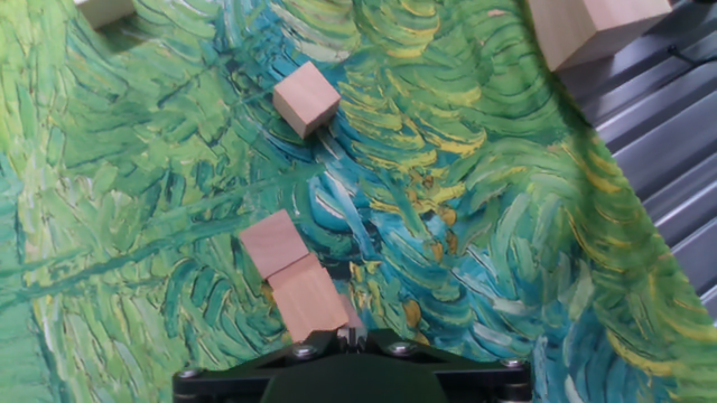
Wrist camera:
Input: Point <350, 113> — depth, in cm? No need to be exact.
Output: 34 centimeters.
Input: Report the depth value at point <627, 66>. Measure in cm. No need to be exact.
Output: 39 centimeters.
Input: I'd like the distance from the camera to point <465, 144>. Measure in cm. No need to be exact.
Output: 35 centimeters.
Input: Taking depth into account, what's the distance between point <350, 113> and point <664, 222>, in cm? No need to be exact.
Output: 24 centimeters.
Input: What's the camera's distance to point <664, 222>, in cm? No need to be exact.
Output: 37 centimeters.
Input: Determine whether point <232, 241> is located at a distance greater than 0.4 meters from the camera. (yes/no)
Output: No.
